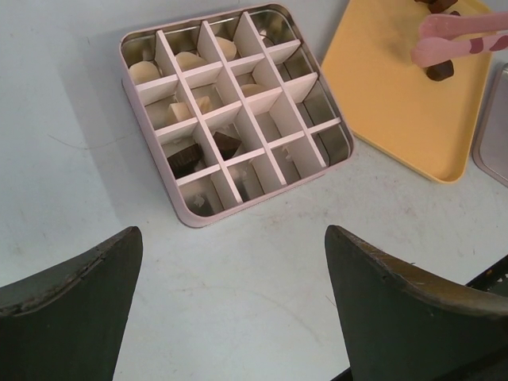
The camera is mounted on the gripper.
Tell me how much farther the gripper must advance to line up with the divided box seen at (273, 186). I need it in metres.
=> Roughly 0.131 meters.
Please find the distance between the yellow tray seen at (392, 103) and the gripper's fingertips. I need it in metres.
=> The yellow tray seen at (392, 103) is 0.368 meters away.
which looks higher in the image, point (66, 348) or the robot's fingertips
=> In the image, the robot's fingertips appear higher than point (66, 348).
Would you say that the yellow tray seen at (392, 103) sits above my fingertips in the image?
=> Yes.
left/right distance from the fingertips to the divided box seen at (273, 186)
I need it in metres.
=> Roughly 0.037 meters to the right for the divided box seen at (273, 186).
